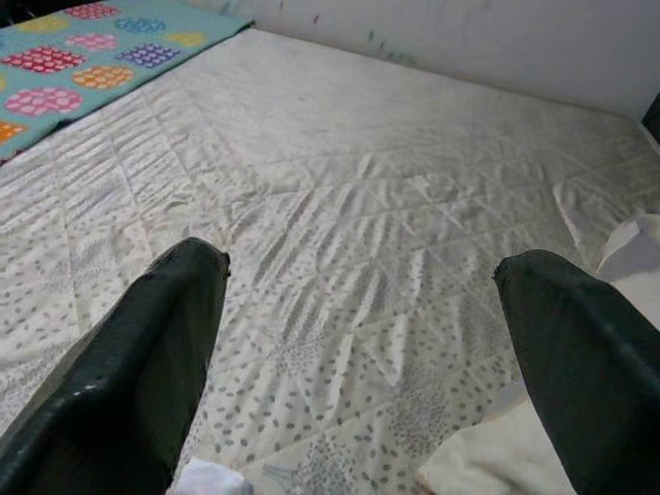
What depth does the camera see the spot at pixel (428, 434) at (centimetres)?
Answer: The camera is 42.8 centimetres from the spot at pixel (428, 434).
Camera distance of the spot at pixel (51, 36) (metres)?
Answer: I'd estimate 1.038 metres.
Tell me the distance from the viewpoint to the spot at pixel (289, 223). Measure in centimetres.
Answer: It's about 64.4 centimetres away.
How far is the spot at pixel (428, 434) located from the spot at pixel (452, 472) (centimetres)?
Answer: I'd say 4.6 centimetres.
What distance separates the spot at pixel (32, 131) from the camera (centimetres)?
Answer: 73.1 centimetres or so.
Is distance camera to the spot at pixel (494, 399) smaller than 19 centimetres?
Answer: no
